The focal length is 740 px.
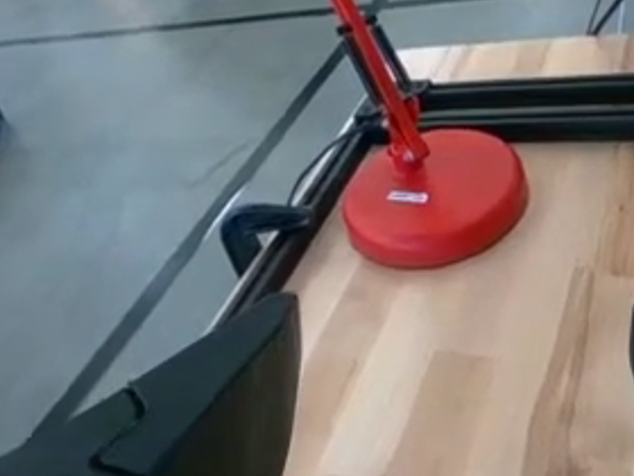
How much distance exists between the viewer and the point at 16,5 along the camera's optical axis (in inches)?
185.94

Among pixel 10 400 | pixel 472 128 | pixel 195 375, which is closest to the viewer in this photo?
pixel 195 375

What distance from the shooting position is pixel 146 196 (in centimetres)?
249.6

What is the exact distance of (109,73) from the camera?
340.2 cm

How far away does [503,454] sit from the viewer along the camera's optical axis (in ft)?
1.320

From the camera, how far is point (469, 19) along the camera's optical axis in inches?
106.46

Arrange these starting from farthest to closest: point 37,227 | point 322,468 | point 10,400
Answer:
1. point 37,227
2. point 10,400
3. point 322,468

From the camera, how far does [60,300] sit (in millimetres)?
2205

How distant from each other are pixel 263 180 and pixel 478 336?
1.889m

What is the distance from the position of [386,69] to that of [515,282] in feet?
0.595

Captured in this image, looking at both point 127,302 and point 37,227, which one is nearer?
point 127,302

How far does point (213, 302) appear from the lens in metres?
1.950

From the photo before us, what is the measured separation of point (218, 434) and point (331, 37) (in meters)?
3.021

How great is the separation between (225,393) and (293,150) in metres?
2.342

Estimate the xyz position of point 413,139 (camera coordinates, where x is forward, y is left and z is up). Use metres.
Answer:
(0.542, -0.073, 0.074)

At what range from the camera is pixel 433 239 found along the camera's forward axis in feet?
1.717

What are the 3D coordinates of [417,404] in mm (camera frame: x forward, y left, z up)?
(448, -62, -101)

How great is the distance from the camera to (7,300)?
229.6 cm

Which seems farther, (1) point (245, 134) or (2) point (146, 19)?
(2) point (146, 19)

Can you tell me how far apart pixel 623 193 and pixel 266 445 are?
49.4cm

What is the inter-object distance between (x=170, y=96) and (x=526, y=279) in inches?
106.79

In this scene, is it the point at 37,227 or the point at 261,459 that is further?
the point at 37,227

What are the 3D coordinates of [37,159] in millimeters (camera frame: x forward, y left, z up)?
(2976, 1078, 309)
